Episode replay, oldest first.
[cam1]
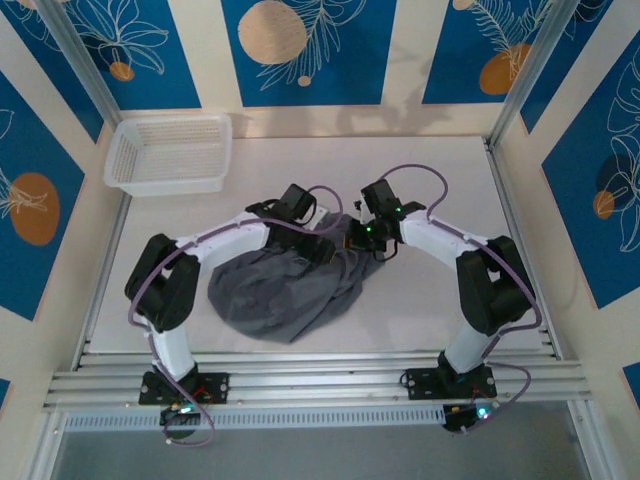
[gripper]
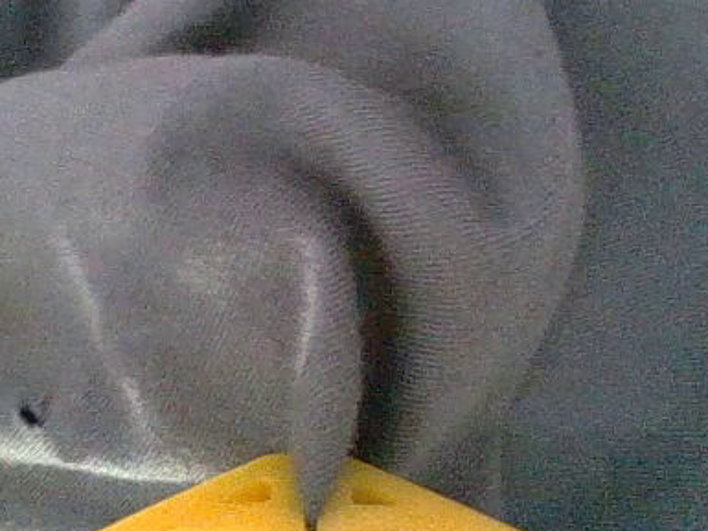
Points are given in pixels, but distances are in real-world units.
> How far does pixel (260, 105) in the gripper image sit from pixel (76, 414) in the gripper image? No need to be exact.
~6 cm
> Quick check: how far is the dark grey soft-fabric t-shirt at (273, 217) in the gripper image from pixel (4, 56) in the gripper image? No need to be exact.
~10 cm
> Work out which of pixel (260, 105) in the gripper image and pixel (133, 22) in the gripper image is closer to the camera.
Pixel (260, 105) in the gripper image
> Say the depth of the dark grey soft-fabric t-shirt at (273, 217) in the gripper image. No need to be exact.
~9 cm
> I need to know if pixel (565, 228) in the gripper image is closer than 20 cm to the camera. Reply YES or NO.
YES
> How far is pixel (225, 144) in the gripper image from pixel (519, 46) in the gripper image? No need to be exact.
~4 cm
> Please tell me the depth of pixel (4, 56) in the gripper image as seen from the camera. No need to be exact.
~15 cm
